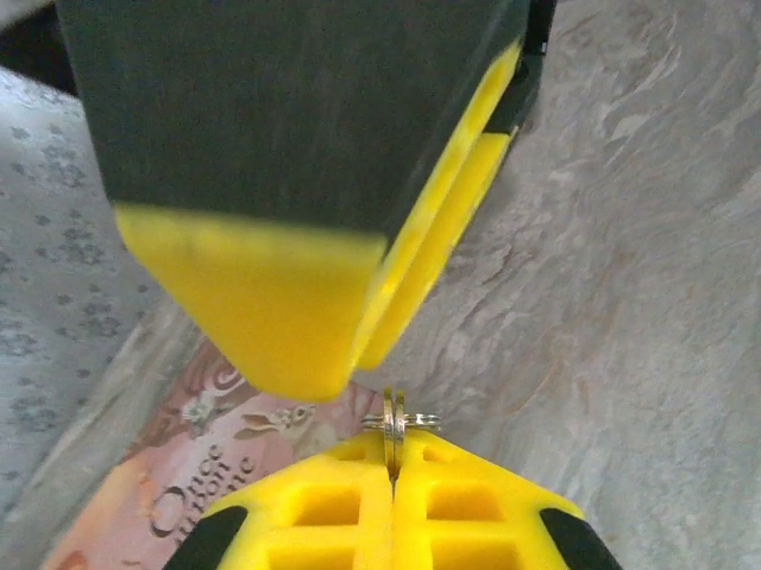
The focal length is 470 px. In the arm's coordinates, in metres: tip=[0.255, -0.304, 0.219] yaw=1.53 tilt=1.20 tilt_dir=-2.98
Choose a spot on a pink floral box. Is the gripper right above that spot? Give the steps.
Pink floral box: at (220, 434)
Where the gripper would land: (392, 461)
Gap right in the picture ~ -0.172 m
Gap up in the picture ~ 0.079 m
Picture right, in the arm's axes = (cos(yaw), sin(yaw)) = (cos(1.53), sin(1.53)) = (0.041, 0.999)
Picture up, in the arm's axes = (-sin(yaw), cos(yaw)) = (-0.999, 0.041)
Move = gap right * picture right + gap up * picture up = -0.172 * (0.041, 0.999) + 0.079 * (-0.999, 0.041) = (-0.086, -0.169) m
New position = tip + move = (0.255, -0.304) + (-0.086, -0.169) = (0.169, -0.473) m
Distance to move = sqrt((-0.086)**2 + (-0.169)**2) = 0.190 m
Lined up (within 0.02 m)? 0.190 >= 0.02, so no
